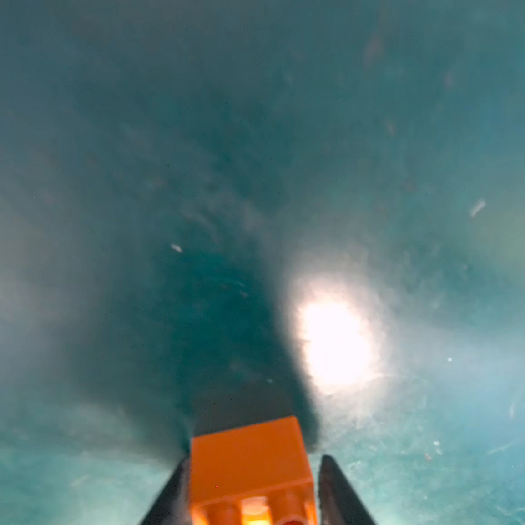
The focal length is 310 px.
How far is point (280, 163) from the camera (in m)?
0.059
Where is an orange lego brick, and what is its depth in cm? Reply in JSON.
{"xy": [250, 477], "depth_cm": 7.9}
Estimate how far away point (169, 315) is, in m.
0.071
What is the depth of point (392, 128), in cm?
5.8
